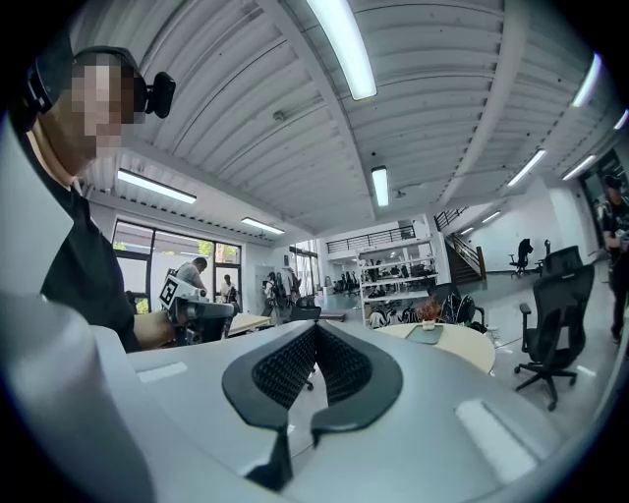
- Give me the range from the camera to pixel (286, 230). Give it in metres.
- 4.84 metres
- Tell me if pixel (203, 137) is beyond 3 metres from the camera.
- no
- Given pixel (360, 199) and pixel (320, 235), return the one farther from the camera.
- pixel (320, 235)
- Please report the distance between the lens and pixel (311, 308). Give it in metres.
- 1.99 metres
- Can you tell how far pixel (278, 322) is from the camera? Give it in metres.
- 4.25 metres
- What distance is pixel (294, 116) from the camera at? Give it in metres.
- 1.24 metres
- Please compute the straight-line distance between pixel (203, 137) and pixel (320, 235). Give it in metres.
- 3.94 metres
- distance pixel (286, 230) and pixel (278, 322)
Give it in metres.
- 2.98 metres
